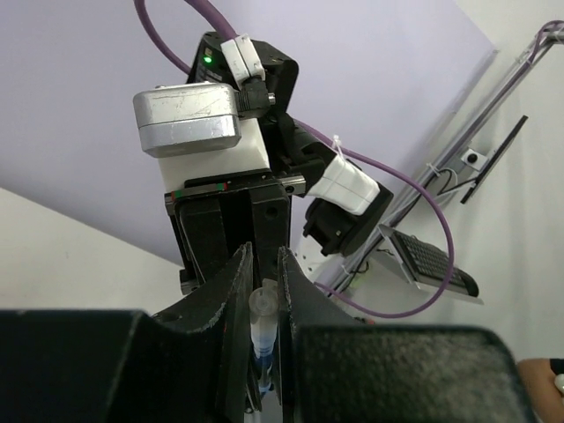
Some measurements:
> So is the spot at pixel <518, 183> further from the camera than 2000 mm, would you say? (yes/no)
No
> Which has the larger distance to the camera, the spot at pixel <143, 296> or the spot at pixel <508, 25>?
spot at pixel <508, 25>
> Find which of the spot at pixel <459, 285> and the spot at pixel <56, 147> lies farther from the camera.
spot at pixel <459, 285>
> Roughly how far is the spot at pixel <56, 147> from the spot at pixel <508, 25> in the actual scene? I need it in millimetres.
1106
